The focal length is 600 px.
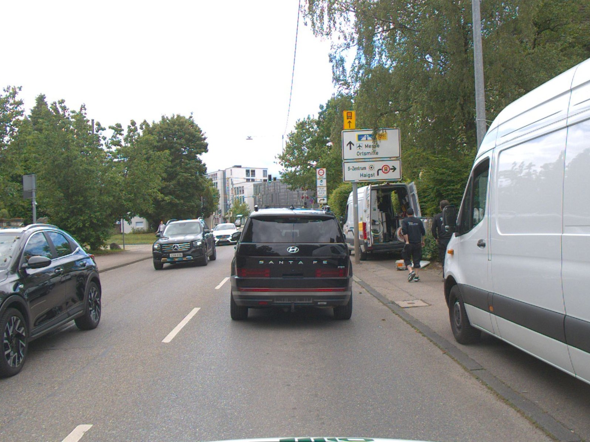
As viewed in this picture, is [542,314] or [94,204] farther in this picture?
[94,204]

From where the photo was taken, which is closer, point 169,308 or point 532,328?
point 532,328

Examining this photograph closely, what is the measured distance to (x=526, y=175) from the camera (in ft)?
17.2

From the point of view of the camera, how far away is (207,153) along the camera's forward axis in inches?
2312

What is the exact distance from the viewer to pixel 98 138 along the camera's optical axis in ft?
99.5

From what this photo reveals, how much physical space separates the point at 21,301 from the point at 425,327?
521 cm

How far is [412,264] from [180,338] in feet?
25.1

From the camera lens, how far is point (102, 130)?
30.3 metres

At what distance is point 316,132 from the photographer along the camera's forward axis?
60952 millimetres

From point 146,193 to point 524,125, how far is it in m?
30.9

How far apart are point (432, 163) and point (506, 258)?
12.5 metres

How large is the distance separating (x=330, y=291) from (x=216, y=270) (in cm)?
1088

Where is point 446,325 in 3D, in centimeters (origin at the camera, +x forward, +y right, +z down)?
(835, 213, 140)

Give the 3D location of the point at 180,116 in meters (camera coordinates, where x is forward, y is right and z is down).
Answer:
(57.94, -11.20, -9.69)

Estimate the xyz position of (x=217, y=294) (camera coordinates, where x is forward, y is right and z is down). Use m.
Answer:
(12.48, -1.63, 1.47)

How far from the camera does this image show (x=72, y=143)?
95.4ft

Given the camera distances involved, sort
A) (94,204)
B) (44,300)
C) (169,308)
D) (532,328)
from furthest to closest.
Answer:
(94,204)
(169,308)
(44,300)
(532,328)

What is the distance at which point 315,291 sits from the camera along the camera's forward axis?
27.3 ft

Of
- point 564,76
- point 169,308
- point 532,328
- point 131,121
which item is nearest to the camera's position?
point 564,76

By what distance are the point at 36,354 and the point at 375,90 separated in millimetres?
19505

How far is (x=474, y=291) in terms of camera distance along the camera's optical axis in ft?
22.0

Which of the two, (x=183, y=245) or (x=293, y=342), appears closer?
(x=293, y=342)

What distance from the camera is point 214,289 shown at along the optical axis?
1337 cm
